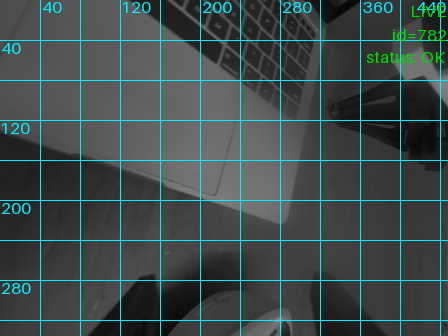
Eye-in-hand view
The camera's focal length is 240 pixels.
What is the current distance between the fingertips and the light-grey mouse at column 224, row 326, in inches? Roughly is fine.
3 in away.
